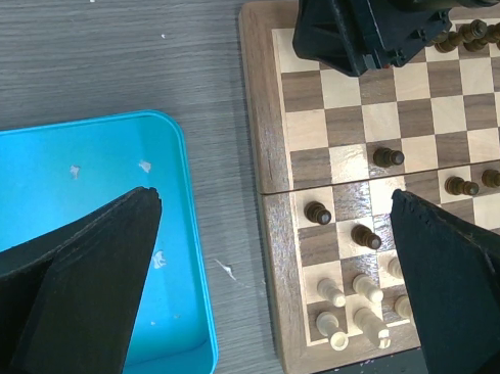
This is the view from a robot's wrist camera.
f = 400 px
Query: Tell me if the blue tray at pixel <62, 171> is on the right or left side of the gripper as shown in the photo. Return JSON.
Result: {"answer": "left"}
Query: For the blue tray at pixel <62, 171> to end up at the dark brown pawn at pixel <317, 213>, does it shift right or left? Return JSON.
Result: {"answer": "right"}
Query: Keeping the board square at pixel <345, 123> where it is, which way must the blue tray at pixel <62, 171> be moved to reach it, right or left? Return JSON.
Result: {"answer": "right"}
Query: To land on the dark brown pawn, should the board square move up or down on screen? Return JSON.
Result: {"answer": "down"}
